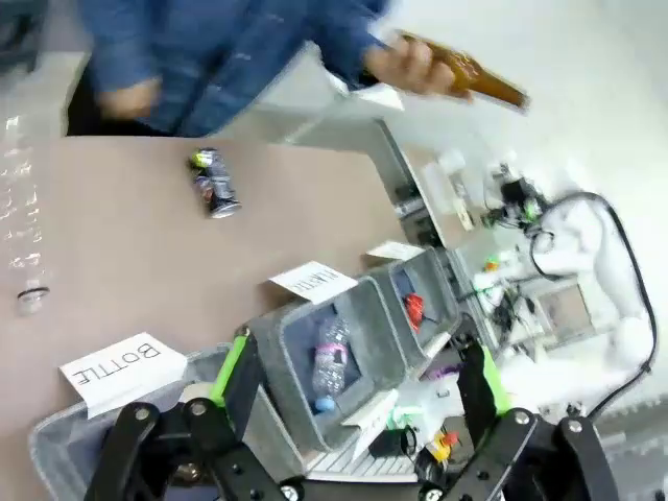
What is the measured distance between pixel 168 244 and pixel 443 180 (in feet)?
6.294

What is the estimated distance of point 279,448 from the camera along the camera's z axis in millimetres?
451

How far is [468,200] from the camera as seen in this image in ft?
7.850

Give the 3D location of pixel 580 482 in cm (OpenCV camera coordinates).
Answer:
(6.0, 5.5, 6.7)

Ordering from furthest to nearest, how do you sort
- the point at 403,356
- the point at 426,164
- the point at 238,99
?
1. the point at 426,164
2. the point at 403,356
3. the point at 238,99

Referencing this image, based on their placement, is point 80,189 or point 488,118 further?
point 488,118

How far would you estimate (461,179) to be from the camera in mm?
2430

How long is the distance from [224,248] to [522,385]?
719 millimetres

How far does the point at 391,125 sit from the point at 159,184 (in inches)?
144.15

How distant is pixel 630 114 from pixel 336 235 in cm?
332.1

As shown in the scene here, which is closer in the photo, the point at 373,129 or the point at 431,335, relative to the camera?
the point at 431,335

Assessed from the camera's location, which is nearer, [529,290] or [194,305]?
[194,305]

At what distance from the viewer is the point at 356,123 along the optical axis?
10.885 ft

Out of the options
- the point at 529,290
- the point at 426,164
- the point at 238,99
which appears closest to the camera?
the point at 238,99

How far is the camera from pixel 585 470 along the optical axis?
68 mm

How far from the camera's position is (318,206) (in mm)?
852

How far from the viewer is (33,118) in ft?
3.702

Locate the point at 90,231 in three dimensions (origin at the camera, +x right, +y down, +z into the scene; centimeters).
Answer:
(-32.6, -3.3, 43.4)

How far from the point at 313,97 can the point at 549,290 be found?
2255 millimetres

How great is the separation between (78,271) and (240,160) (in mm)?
393

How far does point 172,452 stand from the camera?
90 millimetres

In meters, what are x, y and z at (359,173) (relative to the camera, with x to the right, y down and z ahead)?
(0.071, -0.233, 1.055)

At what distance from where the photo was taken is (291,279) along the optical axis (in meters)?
0.629
